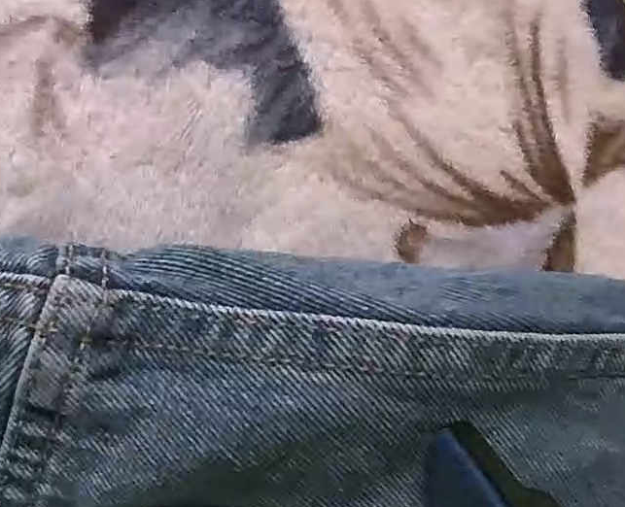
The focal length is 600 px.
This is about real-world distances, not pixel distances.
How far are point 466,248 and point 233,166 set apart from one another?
2.62 inches

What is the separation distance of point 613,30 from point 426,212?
0.101 meters

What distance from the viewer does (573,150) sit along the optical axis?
0.170 meters

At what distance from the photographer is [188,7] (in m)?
0.151

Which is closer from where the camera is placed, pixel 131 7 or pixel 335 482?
pixel 335 482

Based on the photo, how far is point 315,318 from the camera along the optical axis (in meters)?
0.114

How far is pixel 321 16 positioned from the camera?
0.158m

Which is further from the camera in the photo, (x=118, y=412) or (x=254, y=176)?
(x=254, y=176)

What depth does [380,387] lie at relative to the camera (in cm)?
11.6

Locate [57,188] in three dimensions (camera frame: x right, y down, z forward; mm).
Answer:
(-64, -17, 141)

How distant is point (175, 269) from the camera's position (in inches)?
4.45

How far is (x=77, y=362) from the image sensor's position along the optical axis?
0.107 metres

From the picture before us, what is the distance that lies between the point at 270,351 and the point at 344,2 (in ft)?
0.337

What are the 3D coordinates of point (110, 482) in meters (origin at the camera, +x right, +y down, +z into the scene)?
(-0.039, 0.046, 0.108)

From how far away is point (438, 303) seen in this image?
121 mm

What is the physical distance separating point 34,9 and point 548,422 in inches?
6.66

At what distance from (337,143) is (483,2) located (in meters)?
0.068

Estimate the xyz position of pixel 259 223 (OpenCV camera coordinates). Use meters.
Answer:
(-0.013, -0.007, 0.149)

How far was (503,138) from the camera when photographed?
165 millimetres

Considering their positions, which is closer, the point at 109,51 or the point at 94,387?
the point at 94,387
